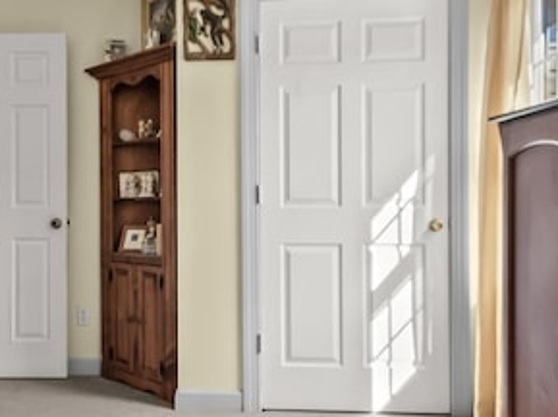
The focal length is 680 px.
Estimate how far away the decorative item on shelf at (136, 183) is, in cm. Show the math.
Opposite edges: (117, 184), (160, 184)
Physical span ≈ 25.5 cm
Apparent span = 160 - 117 = 43 px
Distance from the camera = focal length · physical span / apparent span = 680 · 25.5 / 43 = 403.3 cm
